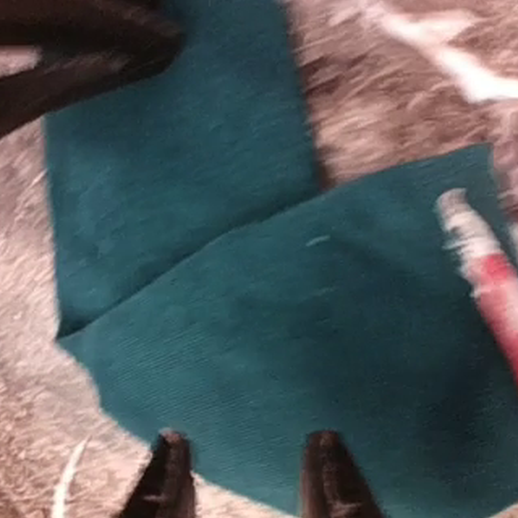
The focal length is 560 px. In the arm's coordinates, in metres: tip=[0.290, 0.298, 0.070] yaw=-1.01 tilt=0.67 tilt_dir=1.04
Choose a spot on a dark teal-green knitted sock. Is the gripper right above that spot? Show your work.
Dark teal-green knitted sock: at (248, 309)
Where the gripper would land: (312, 403)
Gap right in the picture ≈ -0.013 m
Gap up in the picture ≈ 0.020 m
Picture right, in the arm's axes = (cos(yaw), sin(yaw)) = (cos(-1.01), sin(-1.01)) = (0.532, -0.847)
Picture up, in the arm's axes = (-sin(yaw), cos(yaw)) = (0.847, 0.532)
Move = gap right · picture right + gap up · picture up = -0.013 · (0.532, -0.847) + 0.020 · (0.847, 0.532) = (0.010, 0.022) m
New position = tip + move = (0.290, 0.298) + (0.010, 0.022) = (0.300, 0.320) m
Distance to move = √(0.010² + 0.022²) = 0.024 m
Lined up (within 0.02 m)? 0.024 ≥ 0.02, so no
